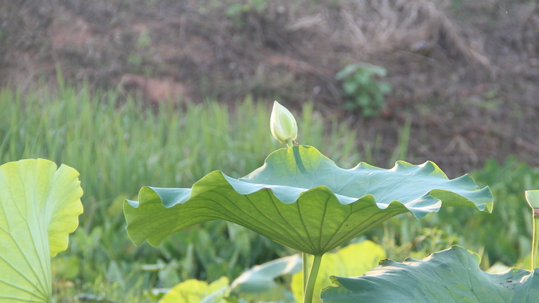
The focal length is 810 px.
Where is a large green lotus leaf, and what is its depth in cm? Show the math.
Position in the image: (303, 201)
Edge pixels: (124, 212), (488, 189)
Apparent span = √((488 - 124)² + (212 - 189)²) = 365 px
Actual span ≈ 44.1 cm
Depth = focal length × actual span / apparent span = 810 × 44.1 / 365 = 97.9 cm
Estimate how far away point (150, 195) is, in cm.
94.3
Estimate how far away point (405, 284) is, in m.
1.043
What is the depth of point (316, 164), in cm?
110.0
